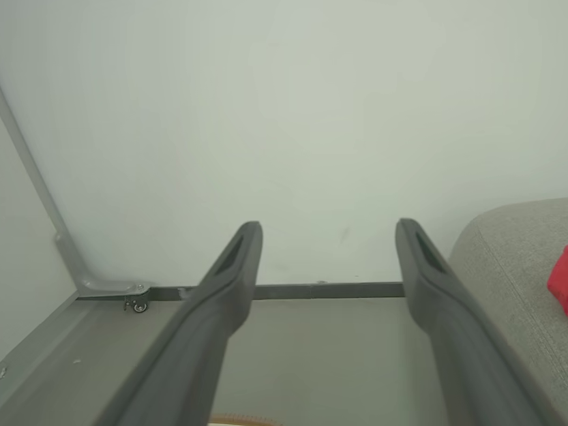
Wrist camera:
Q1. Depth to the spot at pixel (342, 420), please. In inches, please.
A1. 24.0

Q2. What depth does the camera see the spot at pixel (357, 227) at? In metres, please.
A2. 0.820

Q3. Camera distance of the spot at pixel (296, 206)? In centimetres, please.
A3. 83.2

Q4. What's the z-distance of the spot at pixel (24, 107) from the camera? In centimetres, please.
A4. 89.6

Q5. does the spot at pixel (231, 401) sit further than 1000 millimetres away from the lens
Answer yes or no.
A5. no

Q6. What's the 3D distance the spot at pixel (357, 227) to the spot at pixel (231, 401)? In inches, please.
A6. 19.1

